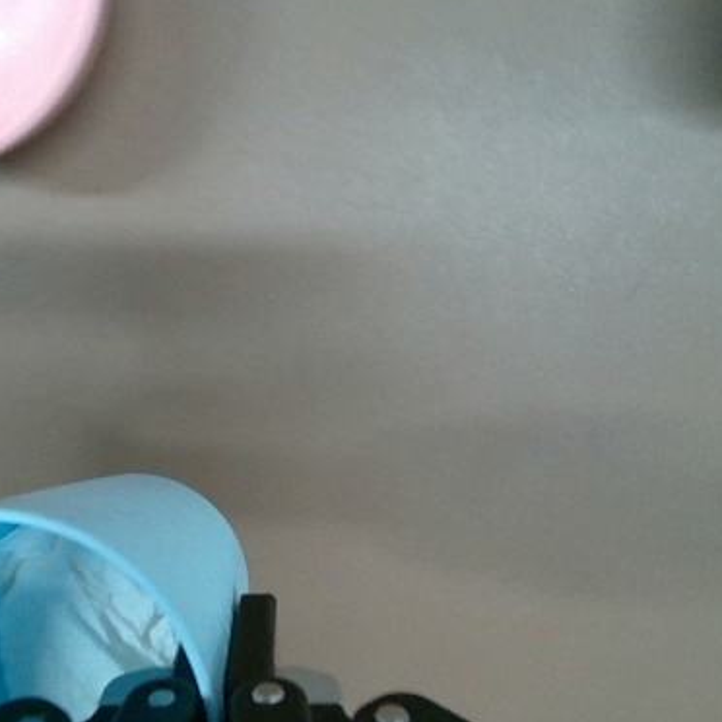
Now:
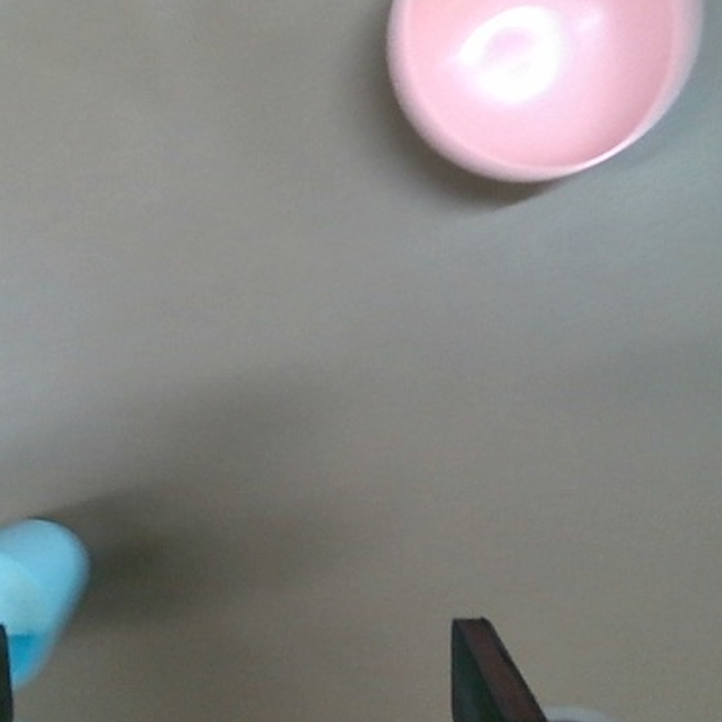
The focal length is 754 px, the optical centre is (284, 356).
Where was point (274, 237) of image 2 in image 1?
out of view
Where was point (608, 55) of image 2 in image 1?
[60, 26]
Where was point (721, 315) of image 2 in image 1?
[153, 424]
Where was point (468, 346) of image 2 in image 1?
out of view
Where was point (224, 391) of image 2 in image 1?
out of view
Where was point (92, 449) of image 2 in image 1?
out of view
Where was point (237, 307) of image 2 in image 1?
out of view
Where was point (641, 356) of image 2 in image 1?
[44, 440]
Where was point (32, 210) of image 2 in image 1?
out of view
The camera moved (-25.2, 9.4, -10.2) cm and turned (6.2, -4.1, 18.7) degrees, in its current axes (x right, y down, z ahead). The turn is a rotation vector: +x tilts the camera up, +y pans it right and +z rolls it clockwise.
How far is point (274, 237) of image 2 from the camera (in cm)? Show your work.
Same point in image 1: out of view, so can't triangulate
Depth ≈ 42.4 cm
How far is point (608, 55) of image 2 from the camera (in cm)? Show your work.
Same point in image 1: (60, 26)
Lens distortion: small
Without the rotation = (60, 26) rotated by (-6.2, 4.1, -18.7) degrees = (48, 198)
Parallax in x = 48 − 608 = -560 px
Pixels from centre = 48 − 284 = -236 px
Depth = (focal length × move right − pixels from centre × move ahead) / parallax = (754 × (-25.2) − (-236) × (-10.2)) / (-560) = (-19000.8 − 2407.2) / (-560) = -21408 / (-560) = 38.2 cm
